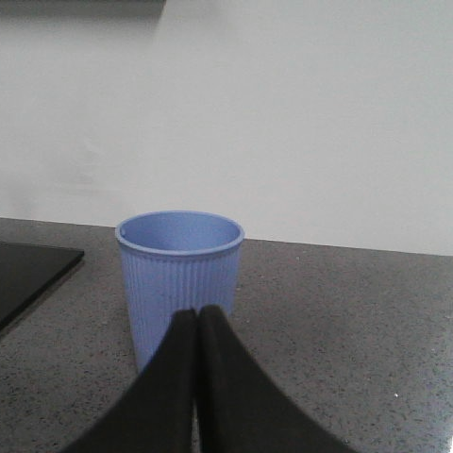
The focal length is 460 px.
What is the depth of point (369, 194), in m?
0.552
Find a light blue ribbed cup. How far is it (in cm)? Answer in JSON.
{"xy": [179, 254], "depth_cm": 25.6}
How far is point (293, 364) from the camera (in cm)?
34.2
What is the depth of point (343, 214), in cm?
56.6
